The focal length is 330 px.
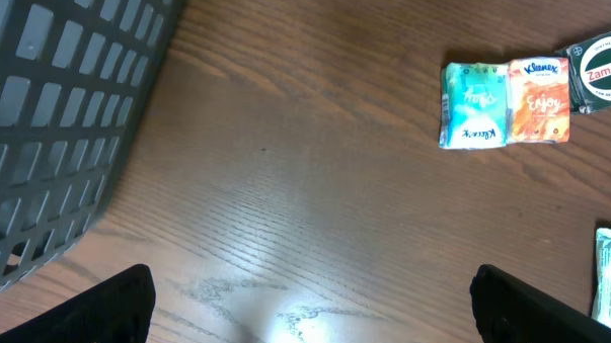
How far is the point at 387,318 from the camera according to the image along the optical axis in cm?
33.7

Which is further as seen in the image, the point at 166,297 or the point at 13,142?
the point at 166,297

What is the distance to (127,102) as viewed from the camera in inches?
10.89

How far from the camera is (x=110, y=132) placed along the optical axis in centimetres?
27.0

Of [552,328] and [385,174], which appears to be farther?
[385,174]

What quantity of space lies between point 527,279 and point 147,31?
1.367 ft

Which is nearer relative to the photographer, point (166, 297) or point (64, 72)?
point (64, 72)

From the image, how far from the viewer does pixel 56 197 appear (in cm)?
23.2

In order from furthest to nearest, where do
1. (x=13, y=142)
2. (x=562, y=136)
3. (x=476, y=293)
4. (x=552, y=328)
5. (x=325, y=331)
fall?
(x=325, y=331) > (x=562, y=136) > (x=13, y=142) > (x=476, y=293) > (x=552, y=328)

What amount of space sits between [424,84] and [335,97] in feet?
0.280

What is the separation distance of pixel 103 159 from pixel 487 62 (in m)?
0.357

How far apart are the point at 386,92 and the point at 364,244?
151mm

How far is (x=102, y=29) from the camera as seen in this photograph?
0.669 feet

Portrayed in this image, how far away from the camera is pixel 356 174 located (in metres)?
0.324

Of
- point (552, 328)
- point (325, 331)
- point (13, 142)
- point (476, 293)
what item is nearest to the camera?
point (552, 328)

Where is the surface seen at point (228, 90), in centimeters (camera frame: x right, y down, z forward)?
(-7.5, -7.9, 32.2)

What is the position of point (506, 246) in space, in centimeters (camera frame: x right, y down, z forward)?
(20.0, 7.5, 32.3)

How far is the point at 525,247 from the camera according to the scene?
1.058ft

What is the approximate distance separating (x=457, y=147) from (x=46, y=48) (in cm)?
29.8

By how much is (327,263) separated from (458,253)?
0.431ft

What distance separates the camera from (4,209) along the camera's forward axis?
18.8 centimetres

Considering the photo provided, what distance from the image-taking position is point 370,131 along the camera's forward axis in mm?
319

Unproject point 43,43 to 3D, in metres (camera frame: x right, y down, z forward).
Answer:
(-0.131, -0.064, 0.164)
